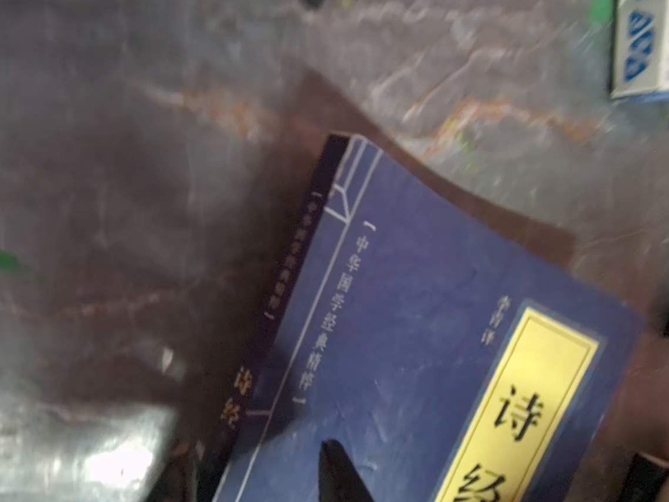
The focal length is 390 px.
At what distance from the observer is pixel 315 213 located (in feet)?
0.345

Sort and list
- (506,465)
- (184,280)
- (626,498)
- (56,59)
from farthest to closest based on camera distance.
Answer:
(626,498)
(506,465)
(184,280)
(56,59)

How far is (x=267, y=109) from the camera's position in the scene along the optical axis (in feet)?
0.350

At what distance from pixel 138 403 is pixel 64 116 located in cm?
7.2

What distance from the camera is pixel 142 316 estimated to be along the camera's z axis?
0.098m

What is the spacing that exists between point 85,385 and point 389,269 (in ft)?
0.283

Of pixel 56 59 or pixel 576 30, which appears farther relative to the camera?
pixel 576 30

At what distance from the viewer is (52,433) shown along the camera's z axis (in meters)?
0.090

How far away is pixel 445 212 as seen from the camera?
0.124 metres

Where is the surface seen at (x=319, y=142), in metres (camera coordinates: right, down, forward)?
(-0.005, -0.030, 0.117)

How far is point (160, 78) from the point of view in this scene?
9.1 cm

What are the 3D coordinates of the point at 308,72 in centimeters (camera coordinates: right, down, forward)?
(-0.8, -4.7, 11.1)

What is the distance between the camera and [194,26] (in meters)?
0.093

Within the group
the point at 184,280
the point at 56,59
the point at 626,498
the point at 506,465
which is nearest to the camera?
the point at 56,59

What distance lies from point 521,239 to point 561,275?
19mm

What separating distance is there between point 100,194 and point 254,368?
57mm

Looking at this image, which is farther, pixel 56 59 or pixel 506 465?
pixel 506 465

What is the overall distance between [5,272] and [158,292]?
0.116 ft

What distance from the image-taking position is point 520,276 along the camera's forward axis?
0.478ft

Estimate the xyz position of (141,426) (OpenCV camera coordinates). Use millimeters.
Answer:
(-53, 45, 102)

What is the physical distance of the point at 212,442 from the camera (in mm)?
105

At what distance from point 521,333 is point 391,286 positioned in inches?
2.33

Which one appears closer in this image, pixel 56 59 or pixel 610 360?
pixel 56 59
